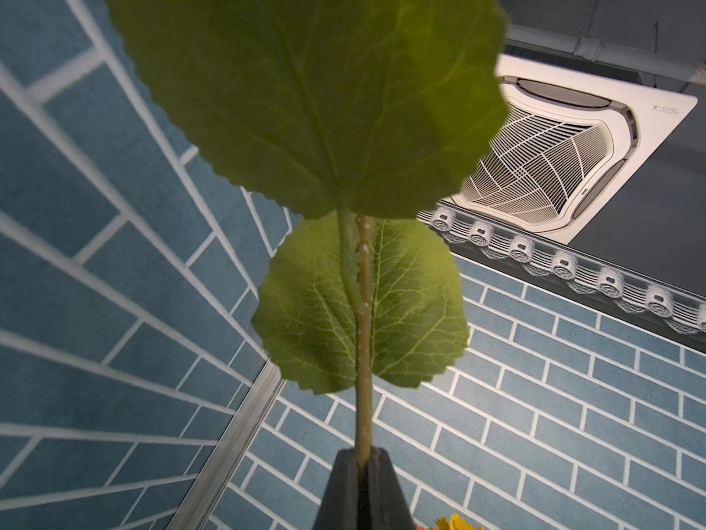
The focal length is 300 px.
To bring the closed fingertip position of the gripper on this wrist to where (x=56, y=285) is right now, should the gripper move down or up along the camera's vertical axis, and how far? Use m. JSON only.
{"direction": "up", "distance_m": 0.045}

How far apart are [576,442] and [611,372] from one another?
0.415 ft

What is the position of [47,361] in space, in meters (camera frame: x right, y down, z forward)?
(-0.173, 0.051, 0.170)

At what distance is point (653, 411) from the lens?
42.0 cm

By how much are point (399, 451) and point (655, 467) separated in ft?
1.174

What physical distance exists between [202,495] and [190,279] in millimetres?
303

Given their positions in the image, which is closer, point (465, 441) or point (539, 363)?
point (465, 441)

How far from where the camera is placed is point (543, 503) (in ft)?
1.232

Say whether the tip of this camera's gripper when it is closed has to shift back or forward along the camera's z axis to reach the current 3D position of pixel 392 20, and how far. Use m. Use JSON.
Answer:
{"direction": "back", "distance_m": 0.040}

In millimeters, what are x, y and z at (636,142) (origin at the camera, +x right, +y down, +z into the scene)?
(1278, -513, 1333)

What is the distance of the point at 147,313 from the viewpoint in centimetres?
22.2

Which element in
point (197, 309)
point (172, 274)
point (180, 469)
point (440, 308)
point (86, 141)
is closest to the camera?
point (440, 308)

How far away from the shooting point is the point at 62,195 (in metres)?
0.153

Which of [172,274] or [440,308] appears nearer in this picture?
[440,308]

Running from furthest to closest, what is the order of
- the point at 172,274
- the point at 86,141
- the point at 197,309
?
the point at 197,309 → the point at 172,274 → the point at 86,141

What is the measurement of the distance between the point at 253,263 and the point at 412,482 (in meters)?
0.349

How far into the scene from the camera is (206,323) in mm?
288

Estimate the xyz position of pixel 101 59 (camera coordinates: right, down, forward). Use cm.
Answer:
(-11.8, -9.0, 14.9)

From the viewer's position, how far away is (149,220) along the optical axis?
19.9 centimetres

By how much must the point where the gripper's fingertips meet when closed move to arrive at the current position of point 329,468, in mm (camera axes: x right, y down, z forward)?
(-36, 215, 315)

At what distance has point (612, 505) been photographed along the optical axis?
1.213ft

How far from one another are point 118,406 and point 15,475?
0.058 metres

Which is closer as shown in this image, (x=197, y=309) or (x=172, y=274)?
(x=172, y=274)

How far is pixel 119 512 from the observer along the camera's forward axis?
268mm

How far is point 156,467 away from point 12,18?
0.337 m

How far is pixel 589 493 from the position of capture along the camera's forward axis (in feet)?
1.238

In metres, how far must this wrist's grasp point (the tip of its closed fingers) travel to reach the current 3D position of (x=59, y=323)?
0.187
